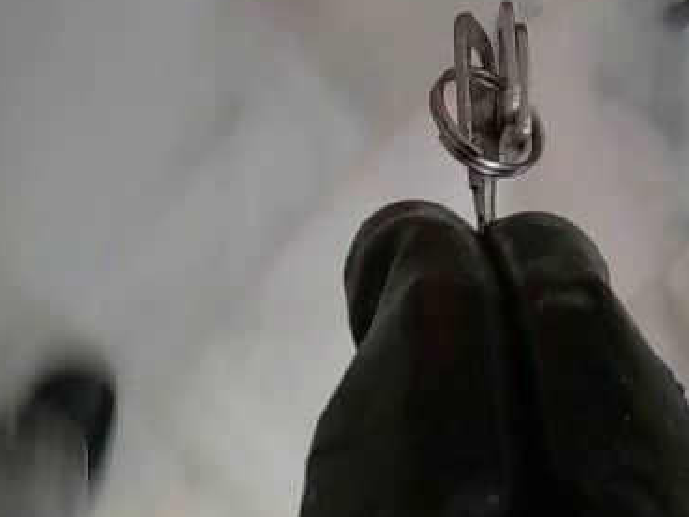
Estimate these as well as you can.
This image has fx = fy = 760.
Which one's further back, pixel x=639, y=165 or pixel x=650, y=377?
Pixel x=639, y=165 is deeper.
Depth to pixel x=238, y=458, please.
About 617 mm from the camera.
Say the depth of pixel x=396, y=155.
It's about 639 mm away.
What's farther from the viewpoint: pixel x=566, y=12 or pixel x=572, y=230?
The farther one is pixel x=566, y=12.
